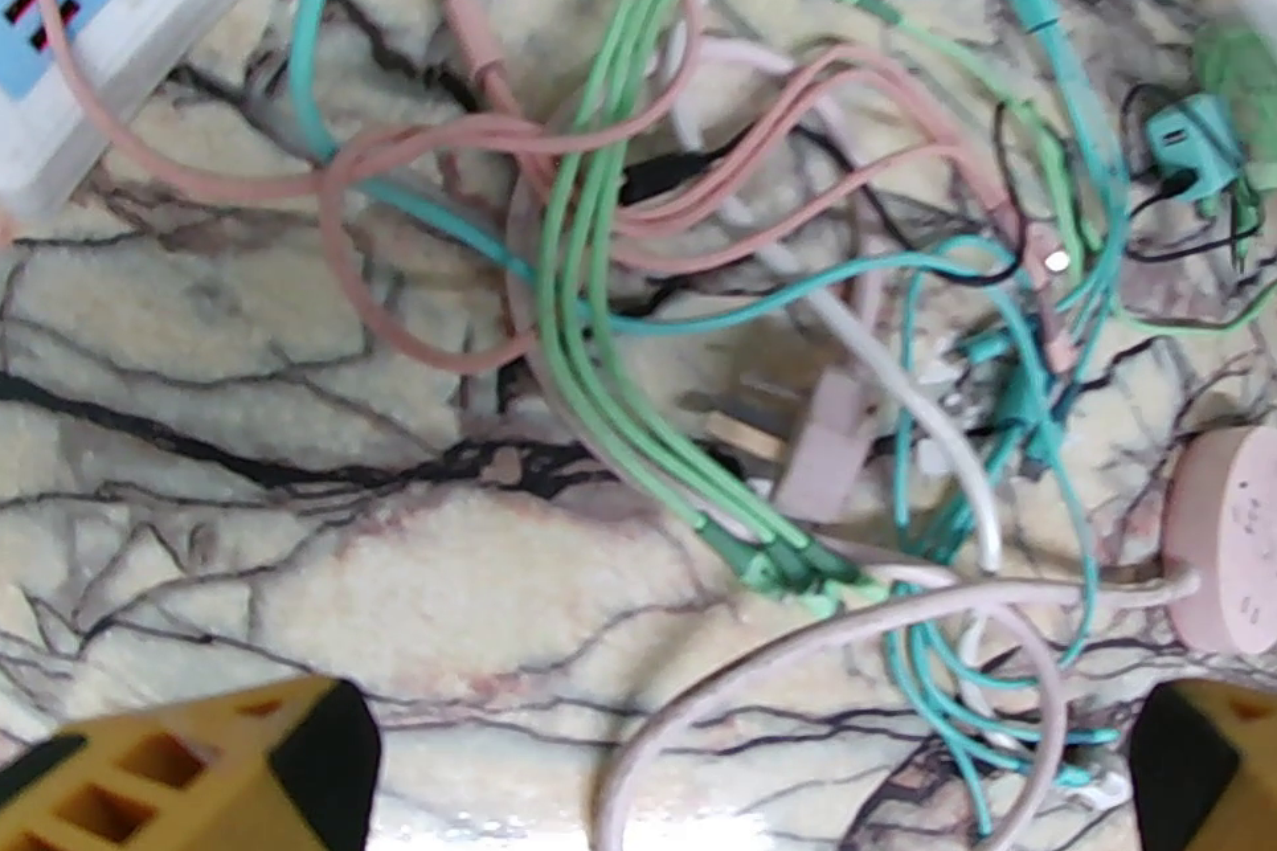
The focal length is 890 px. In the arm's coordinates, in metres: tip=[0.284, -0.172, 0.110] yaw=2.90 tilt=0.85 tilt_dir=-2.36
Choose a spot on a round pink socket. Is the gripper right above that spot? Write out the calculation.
Round pink socket: at (1237, 523)
Where the gripper would land: (471, 611)
Error right in the image ≈ 0.284 m
Error up in the image ≈ 0.006 m
Image right, in the arm's axes = (cos(yaw), sin(yaw)) = (cos(2.90), sin(2.90)) = (-0.971, 0.239)
Image up, in the arm's axes = (-sin(yaw), cos(yaw)) = (-0.239, -0.971)
Move = error right × image right + error up × image up = 0.284 × (-0.971, 0.239) + 0.006 × (-0.239, -0.971) = (-0.277, 0.062) m
New position = tip + move = (0.284, -0.172) + (-0.277, 0.062) = (0.007, -0.110) m
Distance to move = √((-0.277)² + 0.062²) = 0.284 m
Lined up (within 0.02 m)? 0.284 ≥ 0.02, so no
